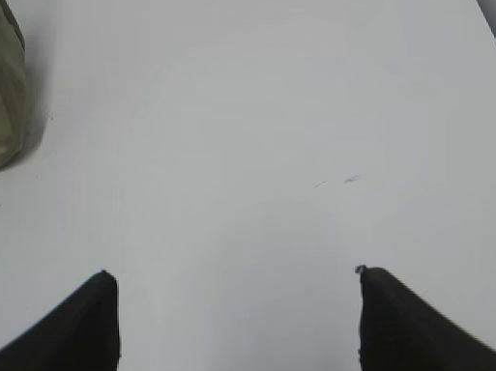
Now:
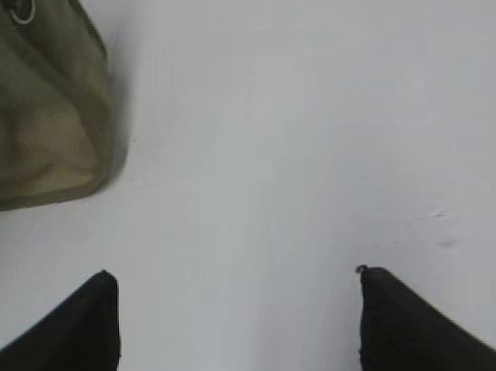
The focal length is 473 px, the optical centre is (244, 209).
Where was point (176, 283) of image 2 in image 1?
[93, 242]
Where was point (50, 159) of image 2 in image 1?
out of view
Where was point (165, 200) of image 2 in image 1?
[83, 171]
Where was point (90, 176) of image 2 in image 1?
[2, 149]
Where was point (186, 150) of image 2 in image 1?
[103, 128]
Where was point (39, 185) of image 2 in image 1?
out of view
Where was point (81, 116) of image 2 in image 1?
out of view
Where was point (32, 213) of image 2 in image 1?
out of view
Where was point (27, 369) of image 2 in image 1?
on the gripper
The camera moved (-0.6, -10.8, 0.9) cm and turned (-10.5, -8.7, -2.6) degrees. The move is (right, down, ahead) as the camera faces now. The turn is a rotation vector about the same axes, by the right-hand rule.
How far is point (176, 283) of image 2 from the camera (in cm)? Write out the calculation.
Match in image 1: (93, 242)
Lens distortion: small
Corrected for the turn = (93, 242) rotated by (10.5, 8.7, 2.6) degrees = (169, 150)
Shift in y = 150 − 283 = -133 px
Pixels from centre = 150 − 209 = -59 px
Depth = (focal length × move down − pixels from centre × move ahead) ÷ shift = (473 × (-10.8) − (-59) × 0.9) ÷ (-133) = (-5108.4 − (-53.1)) ÷ (-133) = -5055.3 ÷ (-133) = 38.0 cm
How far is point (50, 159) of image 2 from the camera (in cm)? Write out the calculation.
Match in image 1: out of view, so can't triangulate
Estimated depth ≈ 39.9 cm
